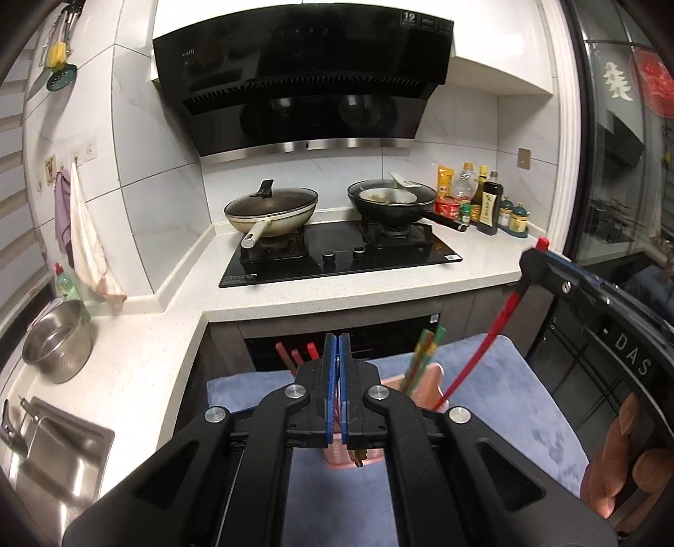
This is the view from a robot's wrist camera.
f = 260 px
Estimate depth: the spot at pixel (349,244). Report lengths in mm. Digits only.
911

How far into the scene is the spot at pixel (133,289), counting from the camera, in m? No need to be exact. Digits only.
0.56

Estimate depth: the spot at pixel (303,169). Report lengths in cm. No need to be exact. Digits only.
104

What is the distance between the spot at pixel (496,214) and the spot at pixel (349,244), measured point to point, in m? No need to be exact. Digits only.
0.64

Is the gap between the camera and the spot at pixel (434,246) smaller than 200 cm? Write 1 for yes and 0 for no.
1

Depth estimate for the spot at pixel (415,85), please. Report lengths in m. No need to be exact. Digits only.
0.69

